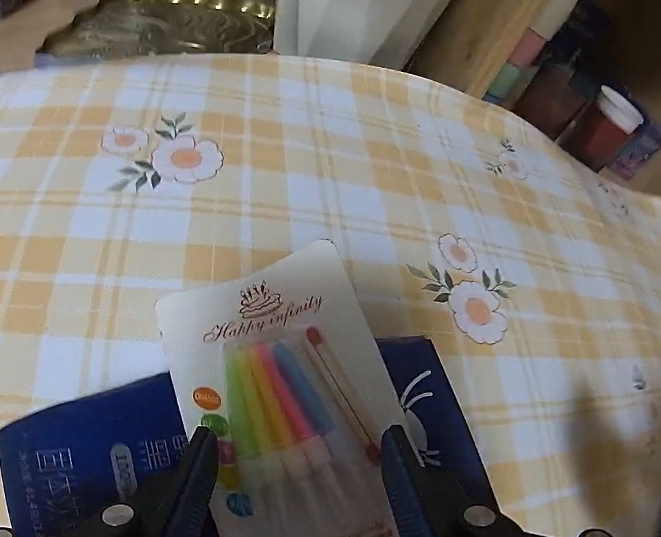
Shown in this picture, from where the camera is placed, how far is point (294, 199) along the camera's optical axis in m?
0.218

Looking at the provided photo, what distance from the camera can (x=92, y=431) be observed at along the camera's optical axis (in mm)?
99

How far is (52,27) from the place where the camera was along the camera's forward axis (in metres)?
0.315

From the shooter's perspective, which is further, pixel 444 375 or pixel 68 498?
pixel 444 375

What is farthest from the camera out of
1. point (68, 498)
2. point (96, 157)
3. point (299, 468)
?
point (96, 157)

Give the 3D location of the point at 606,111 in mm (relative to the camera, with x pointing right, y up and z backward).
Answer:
(333, 200, -405)

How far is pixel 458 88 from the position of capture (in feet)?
1.115

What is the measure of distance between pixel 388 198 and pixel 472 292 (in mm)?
72

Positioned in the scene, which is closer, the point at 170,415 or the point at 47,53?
the point at 170,415

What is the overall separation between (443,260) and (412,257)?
21 millimetres

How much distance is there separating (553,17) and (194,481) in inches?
16.91

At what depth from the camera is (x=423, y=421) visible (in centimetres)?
12.6

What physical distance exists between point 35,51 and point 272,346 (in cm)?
37.5

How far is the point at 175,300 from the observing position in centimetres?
14.1

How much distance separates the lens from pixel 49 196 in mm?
172

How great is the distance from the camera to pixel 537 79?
0.422 metres

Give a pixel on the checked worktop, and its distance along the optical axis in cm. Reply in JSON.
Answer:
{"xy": [26, 214], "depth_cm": 16.2}

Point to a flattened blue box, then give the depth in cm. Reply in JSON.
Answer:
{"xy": [60, 461], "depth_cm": 8.7}

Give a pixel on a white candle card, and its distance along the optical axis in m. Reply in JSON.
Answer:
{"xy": [283, 413], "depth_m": 0.119}

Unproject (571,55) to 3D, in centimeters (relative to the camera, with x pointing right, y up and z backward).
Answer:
(40.5, 37.0, -55.8)
